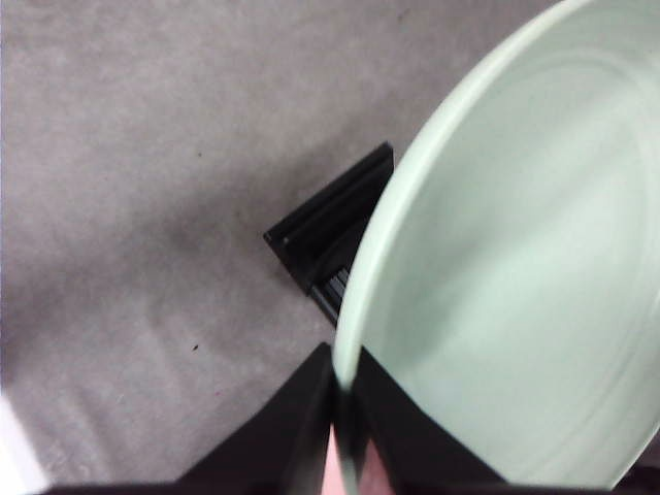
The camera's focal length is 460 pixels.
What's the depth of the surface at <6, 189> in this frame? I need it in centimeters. 44.8
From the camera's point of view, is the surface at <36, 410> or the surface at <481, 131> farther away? surface at <36, 410>
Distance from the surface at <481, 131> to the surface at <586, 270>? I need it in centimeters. 9.1
